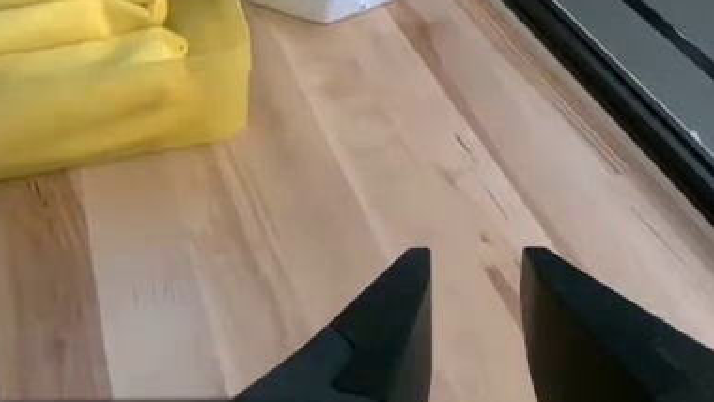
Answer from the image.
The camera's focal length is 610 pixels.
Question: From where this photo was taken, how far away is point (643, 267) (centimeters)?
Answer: 31.8

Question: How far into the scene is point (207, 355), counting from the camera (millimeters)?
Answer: 285

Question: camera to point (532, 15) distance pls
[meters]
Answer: 0.452

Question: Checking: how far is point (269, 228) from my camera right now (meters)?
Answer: 0.331

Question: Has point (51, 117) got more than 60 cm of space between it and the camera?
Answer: No

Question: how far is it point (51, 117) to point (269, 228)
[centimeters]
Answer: 12.2

